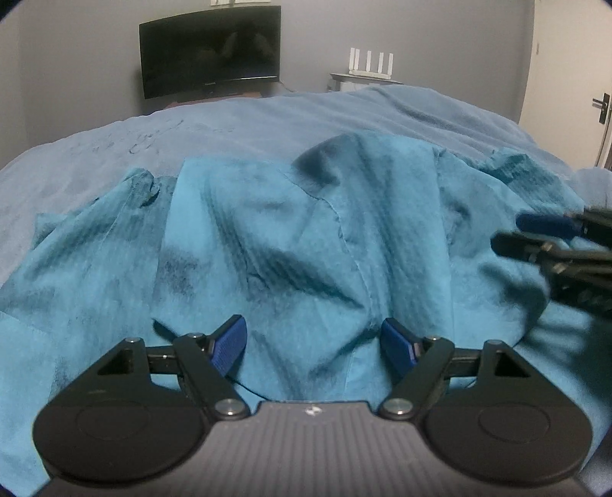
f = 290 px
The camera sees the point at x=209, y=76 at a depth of 120.1 cm.
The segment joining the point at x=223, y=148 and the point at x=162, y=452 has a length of 40.3 cm.
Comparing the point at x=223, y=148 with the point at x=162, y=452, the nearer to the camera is the point at x=162, y=452.
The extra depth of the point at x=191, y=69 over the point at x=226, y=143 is 74.2 cm.
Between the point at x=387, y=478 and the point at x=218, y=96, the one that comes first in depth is the point at x=387, y=478.
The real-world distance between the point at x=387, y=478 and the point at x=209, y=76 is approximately 160.0 cm.
